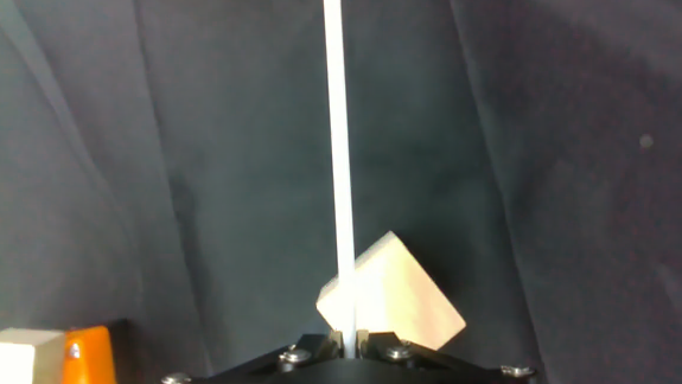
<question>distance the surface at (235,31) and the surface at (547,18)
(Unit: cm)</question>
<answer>20.7 cm</answer>
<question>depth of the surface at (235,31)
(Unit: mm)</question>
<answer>358 mm</answer>
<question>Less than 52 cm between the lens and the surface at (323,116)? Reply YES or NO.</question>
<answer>YES</answer>
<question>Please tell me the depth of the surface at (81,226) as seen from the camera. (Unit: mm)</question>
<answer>354 mm</answer>
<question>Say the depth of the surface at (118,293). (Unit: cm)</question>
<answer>35.2 cm</answer>
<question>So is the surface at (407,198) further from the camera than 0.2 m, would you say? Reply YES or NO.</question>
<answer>YES</answer>
